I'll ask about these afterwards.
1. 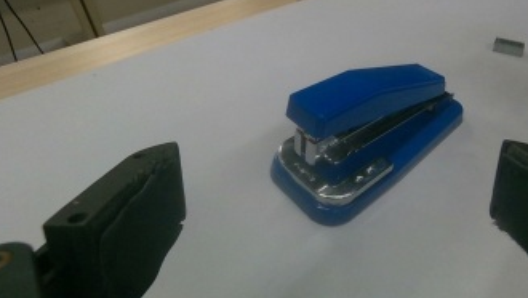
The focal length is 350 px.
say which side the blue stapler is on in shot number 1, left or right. right
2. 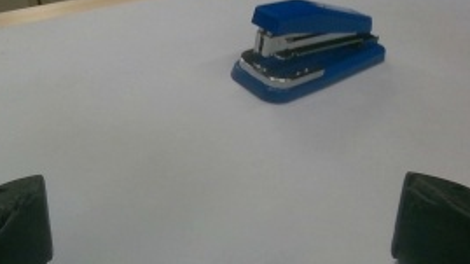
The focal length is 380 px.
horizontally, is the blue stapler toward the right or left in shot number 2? right
